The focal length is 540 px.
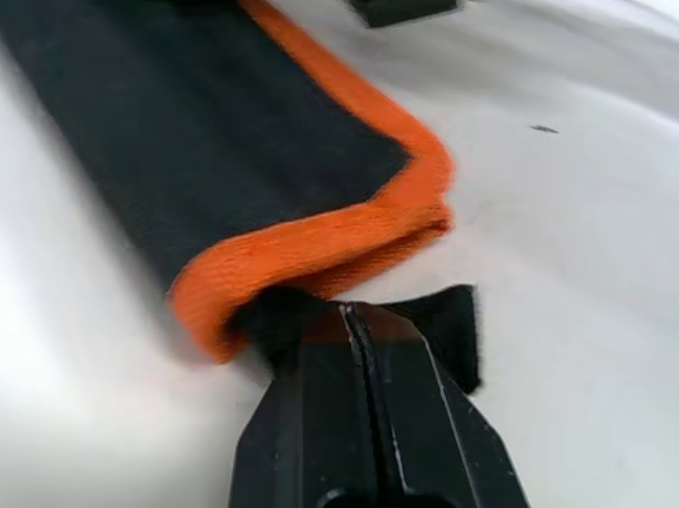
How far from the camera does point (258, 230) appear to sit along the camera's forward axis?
9.8 centimetres

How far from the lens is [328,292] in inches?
4.46

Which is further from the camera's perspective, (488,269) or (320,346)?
(488,269)

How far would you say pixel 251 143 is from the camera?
0.12m

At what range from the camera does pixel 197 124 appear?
0.12m

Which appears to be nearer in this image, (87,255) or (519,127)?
(87,255)

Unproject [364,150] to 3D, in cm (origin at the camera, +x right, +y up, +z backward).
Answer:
(0.5, 2.3, -12.5)

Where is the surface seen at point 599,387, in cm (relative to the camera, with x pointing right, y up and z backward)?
(5.4, -2.8, -11.5)

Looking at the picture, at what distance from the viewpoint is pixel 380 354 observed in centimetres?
7.2

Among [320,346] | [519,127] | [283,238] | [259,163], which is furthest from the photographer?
[519,127]

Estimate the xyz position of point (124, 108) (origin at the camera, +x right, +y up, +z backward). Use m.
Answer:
(-0.049, 0.033, -0.121)

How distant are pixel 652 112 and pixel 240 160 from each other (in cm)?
15.3

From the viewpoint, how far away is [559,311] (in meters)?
0.13

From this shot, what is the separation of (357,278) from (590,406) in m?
0.05

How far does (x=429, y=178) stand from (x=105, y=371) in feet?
0.25

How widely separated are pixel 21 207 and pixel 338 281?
7.5 centimetres

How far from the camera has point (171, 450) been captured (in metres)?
0.09

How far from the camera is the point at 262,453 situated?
0.202 feet

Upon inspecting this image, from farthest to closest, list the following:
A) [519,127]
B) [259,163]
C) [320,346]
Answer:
[519,127] > [259,163] > [320,346]

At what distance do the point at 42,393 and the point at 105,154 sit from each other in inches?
2.03

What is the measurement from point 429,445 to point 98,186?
0.09m

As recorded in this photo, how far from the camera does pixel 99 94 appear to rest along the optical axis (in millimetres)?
124

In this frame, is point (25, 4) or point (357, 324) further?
point (25, 4)
